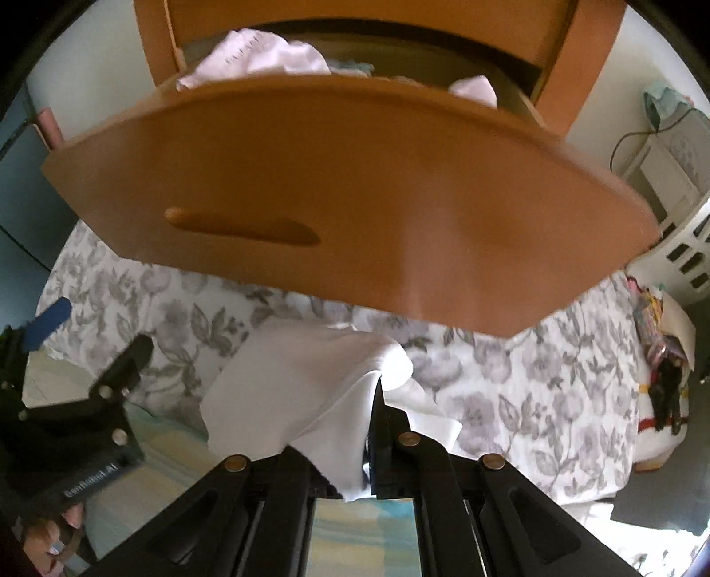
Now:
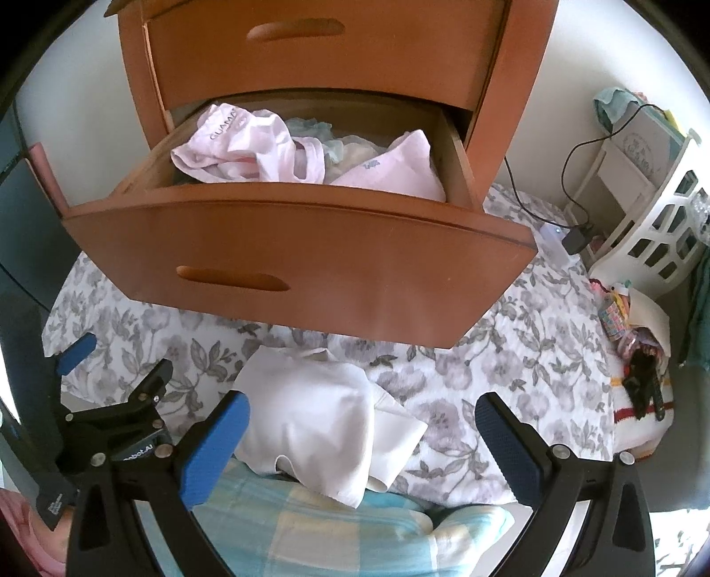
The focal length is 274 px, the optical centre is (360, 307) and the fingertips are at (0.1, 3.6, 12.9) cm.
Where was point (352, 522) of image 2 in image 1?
[376, 546]
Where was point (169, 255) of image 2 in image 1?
[158, 194]
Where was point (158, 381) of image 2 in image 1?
[129, 366]
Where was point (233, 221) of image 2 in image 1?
[248, 129]
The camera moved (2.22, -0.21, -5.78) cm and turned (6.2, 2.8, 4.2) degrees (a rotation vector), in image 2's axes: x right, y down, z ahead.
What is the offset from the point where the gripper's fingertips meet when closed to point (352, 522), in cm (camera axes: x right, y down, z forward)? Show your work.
Same point in image 1: (376, 546)
Lens distortion: too large to triangulate
Depth by eye ≈ 16.8 cm
Right of the camera ≈ -0.6 cm
Down from the camera ≈ 17.0 cm
Offset = (right, down, depth) − fingertips = (-0.6, 17.0, 16.8) − (0.1, 3.6, 12.9) = (-0.7, 13.4, 3.9) cm
Is that point where the fingertips would close? no
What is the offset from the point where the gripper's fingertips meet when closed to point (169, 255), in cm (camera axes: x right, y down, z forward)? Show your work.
Same point in image 1: (158, 194)
Lens distortion: too large to triangulate
Depth by eye ≈ 16.8 cm
Right of the camera ≈ -14.5 cm
Down from the camera ≈ -4.0 cm
Offset = (right, down, depth) − fingertips = (-14.5, -4.0, 16.8) − (0.1, 3.6, 12.9) = (-14.6, -7.6, 3.9) cm
Is that point where the fingertips would close? no
